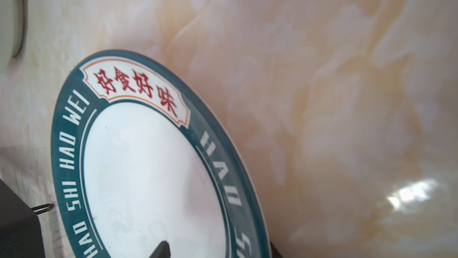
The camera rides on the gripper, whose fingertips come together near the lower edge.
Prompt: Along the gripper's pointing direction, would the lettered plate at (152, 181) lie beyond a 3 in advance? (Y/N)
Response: N

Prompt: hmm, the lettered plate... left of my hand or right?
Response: left

